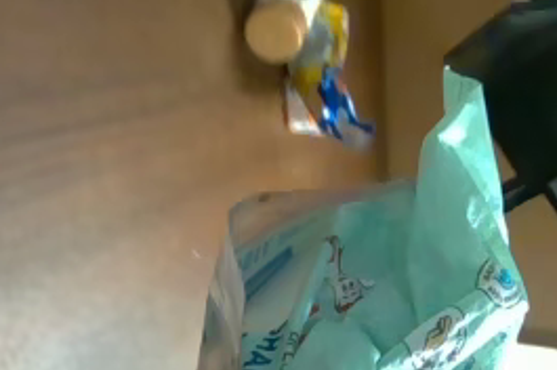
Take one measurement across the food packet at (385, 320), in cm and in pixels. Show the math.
Actual size ≈ 5.0 cm
Edge pixels: (216, 273), (501, 353)
Size in pixels = sqrt((501 - 216)^2 + (353 - 273)^2) = 296 px
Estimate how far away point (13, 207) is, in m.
0.341
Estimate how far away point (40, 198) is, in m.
0.358
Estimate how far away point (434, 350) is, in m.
0.103
